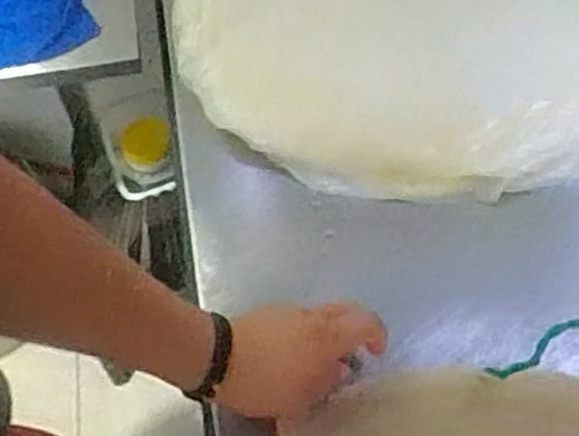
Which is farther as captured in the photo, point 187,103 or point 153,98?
point 153,98

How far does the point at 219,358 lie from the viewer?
19.36 inches

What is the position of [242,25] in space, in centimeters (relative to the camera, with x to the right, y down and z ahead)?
(-4.5, -18.4, 72.5)

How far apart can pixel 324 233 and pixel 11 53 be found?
1.120 feet

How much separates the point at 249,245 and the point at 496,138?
0.224 meters

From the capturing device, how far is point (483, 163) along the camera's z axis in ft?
2.076

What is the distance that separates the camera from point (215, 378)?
1.605ft

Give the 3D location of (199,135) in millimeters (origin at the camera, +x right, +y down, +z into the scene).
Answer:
(-80, -74, 680)

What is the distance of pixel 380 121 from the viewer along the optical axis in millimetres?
663

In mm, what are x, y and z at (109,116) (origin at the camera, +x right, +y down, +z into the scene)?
(-254, -144, 1081)

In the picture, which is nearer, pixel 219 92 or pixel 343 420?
pixel 343 420

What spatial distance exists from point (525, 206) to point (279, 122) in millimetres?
219

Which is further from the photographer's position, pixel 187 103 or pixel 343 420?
pixel 187 103

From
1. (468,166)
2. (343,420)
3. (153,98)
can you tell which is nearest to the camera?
(343,420)

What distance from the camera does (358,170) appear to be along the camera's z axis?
2.114 feet

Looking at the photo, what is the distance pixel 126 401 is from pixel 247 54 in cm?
83.8

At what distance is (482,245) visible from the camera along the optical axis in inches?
24.40

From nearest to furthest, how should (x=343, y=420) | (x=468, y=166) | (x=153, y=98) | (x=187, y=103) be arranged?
(x=343, y=420)
(x=468, y=166)
(x=187, y=103)
(x=153, y=98)

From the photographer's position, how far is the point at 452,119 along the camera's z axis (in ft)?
2.136

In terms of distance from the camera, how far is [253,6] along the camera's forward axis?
2.411 ft

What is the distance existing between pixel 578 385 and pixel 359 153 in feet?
0.811

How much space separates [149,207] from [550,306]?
59.8cm

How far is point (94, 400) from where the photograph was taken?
1.352m
